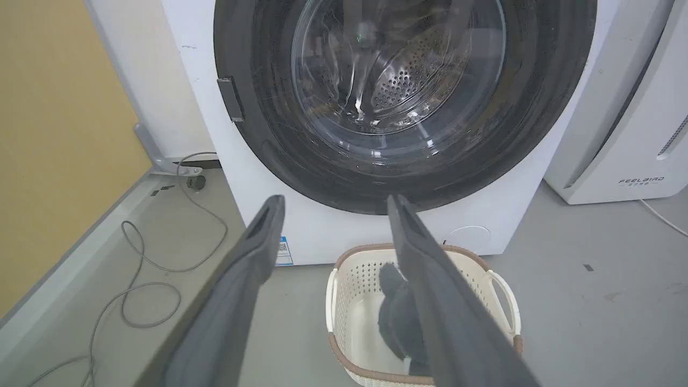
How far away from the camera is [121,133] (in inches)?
34.94

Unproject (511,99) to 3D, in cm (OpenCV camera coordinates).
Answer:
(25.5, -13.1, 38.5)

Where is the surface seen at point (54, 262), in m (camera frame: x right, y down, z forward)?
(-0.774, 0.204, 0.665)

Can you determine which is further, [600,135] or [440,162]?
[600,135]

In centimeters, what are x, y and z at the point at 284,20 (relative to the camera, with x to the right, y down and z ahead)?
(-7.6, -22.1, 34.3)

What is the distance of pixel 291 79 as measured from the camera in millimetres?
398

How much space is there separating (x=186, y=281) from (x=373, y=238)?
1.704 feet

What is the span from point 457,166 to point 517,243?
0.44m

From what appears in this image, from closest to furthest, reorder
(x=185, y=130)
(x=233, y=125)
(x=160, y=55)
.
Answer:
(x=233, y=125), (x=160, y=55), (x=185, y=130)

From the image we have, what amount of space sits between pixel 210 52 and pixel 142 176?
0.85m

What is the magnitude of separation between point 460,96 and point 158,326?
0.82 meters

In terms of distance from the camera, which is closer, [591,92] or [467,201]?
[467,201]

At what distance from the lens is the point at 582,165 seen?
0.73 m

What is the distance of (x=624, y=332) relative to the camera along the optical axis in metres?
0.51

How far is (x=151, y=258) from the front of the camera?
2.530 feet

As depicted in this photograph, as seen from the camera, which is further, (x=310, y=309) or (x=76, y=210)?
(x=76, y=210)

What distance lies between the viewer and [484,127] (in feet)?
1.37

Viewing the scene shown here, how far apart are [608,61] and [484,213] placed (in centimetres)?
51.5

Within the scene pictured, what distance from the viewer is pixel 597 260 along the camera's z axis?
2.121 feet

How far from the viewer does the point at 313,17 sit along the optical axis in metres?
0.35

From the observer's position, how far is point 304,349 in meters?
0.54

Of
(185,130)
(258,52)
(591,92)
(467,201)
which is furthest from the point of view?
(185,130)

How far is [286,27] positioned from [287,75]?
6.4cm
